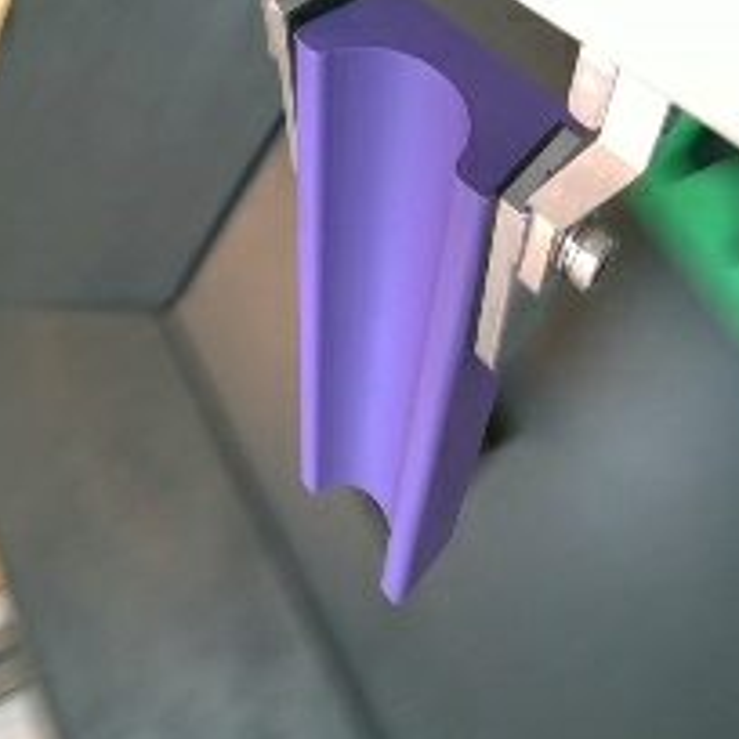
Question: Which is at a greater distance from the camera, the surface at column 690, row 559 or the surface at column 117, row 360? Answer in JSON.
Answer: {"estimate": "surface at column 117, row 360"}

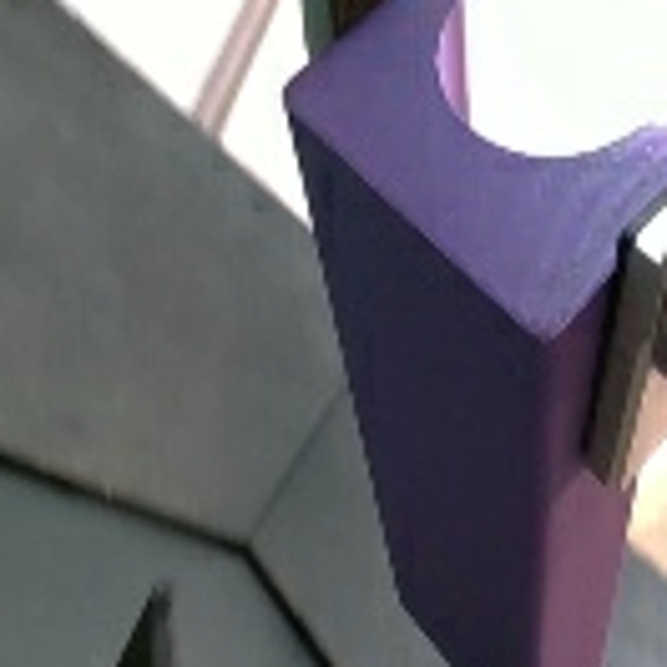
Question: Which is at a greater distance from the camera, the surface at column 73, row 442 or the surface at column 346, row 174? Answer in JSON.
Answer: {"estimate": "surface at column 73, row 442"}

